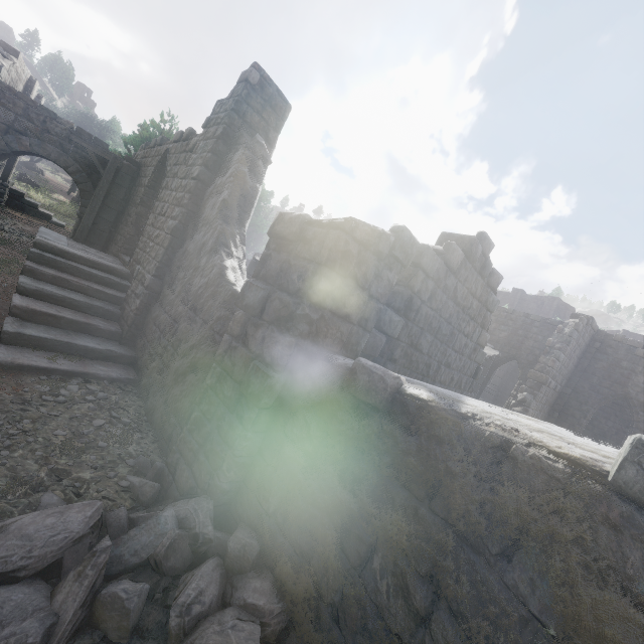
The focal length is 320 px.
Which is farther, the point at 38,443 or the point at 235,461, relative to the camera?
the point at 38,443

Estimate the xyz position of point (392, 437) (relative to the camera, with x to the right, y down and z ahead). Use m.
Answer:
(0.63, 1.02, 2.86)

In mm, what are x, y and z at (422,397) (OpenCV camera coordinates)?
(905, 687, 2910)

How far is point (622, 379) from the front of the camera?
16453 mm

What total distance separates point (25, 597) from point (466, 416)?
3926 mm

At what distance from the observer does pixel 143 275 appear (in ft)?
26.7

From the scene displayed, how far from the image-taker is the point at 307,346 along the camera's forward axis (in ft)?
12.6

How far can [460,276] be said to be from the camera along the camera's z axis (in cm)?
641

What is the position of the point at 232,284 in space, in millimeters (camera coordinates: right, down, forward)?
(-1598, -677, 5777)

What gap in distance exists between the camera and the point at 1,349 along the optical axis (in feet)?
19.0

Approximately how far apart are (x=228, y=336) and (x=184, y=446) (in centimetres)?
165

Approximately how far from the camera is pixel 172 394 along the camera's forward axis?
5.73m

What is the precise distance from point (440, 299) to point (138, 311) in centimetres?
690

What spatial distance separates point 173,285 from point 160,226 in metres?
2.04

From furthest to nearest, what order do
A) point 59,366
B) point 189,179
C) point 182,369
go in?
point 189,179
point 59,366
point 182,369

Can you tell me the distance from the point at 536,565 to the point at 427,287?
4.32m

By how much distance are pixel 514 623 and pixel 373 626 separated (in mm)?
1090

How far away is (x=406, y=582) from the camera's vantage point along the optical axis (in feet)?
7.97

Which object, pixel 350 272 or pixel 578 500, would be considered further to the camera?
pixel 350 272

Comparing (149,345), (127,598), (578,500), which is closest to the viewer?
(578,500)

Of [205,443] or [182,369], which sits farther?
[182,369]

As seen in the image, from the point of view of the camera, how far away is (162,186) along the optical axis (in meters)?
10.6

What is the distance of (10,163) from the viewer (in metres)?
17.1
